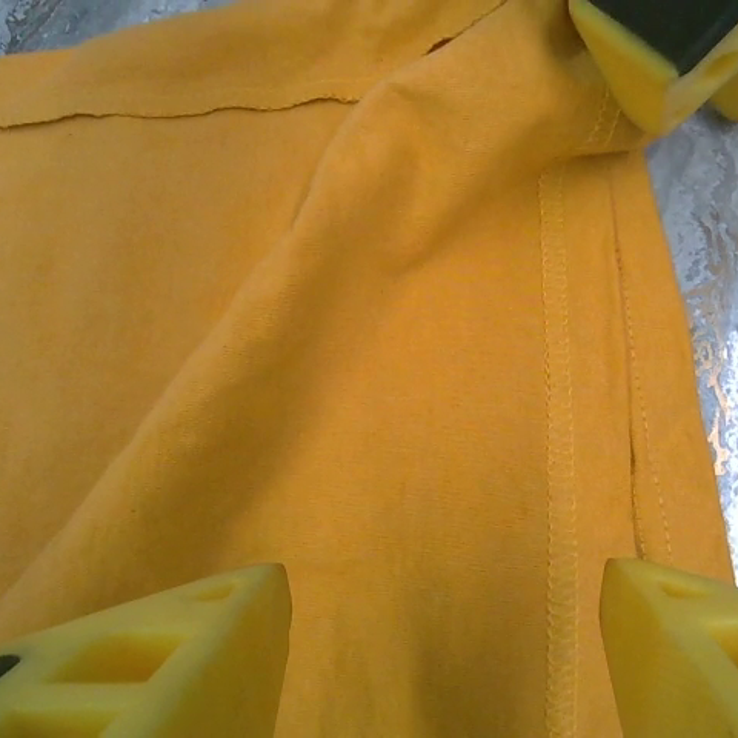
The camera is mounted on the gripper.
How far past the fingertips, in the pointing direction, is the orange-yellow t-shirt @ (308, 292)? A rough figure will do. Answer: 7 cm
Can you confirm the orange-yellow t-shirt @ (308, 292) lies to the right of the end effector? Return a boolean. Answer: false
